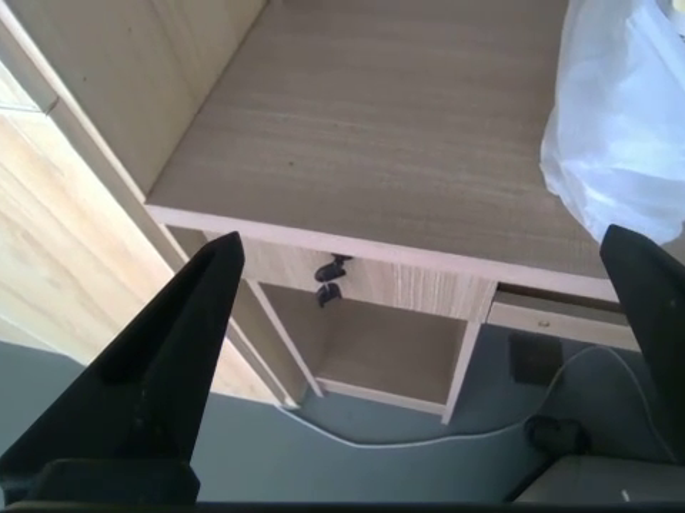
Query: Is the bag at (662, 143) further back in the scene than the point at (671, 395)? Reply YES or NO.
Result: YES
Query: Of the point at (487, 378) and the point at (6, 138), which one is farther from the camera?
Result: the point at (487, 378)
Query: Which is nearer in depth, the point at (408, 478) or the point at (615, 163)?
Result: the point at (615, 163)
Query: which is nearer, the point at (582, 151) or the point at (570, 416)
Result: the point at (582, 151)
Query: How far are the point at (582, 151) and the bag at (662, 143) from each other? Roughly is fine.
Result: roughly 5 cm
